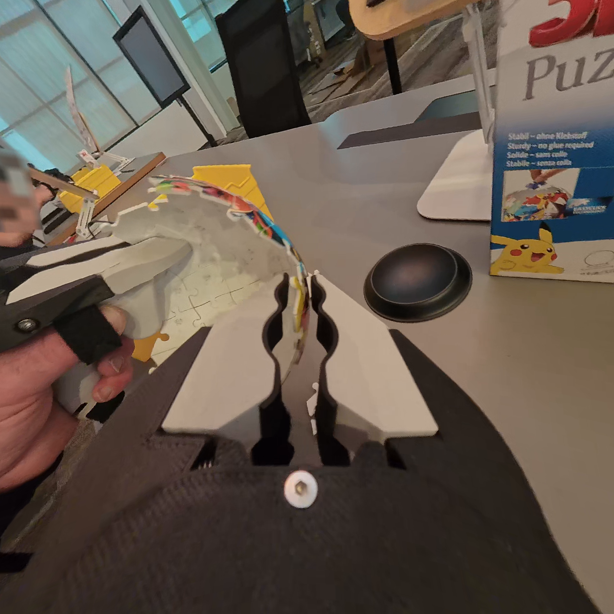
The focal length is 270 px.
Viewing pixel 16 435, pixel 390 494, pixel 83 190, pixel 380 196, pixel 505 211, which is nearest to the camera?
pixel 390 494

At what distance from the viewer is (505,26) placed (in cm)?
11.3

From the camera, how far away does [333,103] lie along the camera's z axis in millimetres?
3040

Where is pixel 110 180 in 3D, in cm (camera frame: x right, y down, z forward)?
(-104.5, -67.5, 141.0)

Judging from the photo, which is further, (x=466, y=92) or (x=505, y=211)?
(x=466, y=92)

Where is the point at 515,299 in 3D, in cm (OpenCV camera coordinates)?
(15.3, -0.5, 20.4)

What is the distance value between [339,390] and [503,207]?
17.5 cm

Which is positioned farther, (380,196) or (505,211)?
(380,196)

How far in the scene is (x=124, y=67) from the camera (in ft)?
12.356

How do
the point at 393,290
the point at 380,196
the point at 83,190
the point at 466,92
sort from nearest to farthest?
the point at 393,290
the point at 380,196
the point at 466,92
the point at 83,190

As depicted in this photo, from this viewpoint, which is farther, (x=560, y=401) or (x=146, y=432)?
(x=560, y=401)

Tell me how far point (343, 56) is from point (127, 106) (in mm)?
3305

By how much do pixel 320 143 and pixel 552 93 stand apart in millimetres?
519

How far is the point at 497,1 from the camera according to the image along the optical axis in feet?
8.800

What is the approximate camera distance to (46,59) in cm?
327.1

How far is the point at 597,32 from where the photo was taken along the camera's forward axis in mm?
105

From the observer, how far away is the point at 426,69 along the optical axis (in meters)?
2.439

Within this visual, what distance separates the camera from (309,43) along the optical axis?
4.508 metres

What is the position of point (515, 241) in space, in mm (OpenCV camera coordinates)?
(143, -45, 189)

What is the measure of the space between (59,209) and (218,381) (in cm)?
225.0

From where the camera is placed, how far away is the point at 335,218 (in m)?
0.373

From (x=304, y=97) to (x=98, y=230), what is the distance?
12.617 feet

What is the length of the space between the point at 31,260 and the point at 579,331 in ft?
1.129
